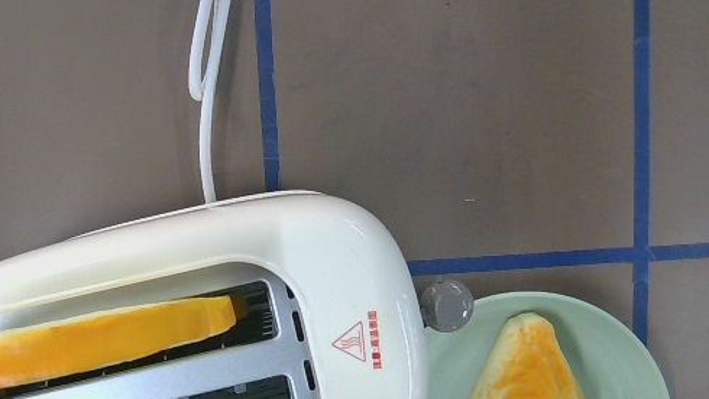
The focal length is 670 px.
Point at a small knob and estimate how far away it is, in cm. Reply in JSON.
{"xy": [447, 304], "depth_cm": 30.4}
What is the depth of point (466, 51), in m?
0.422
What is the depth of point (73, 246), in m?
0.283
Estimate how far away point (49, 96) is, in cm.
42.2
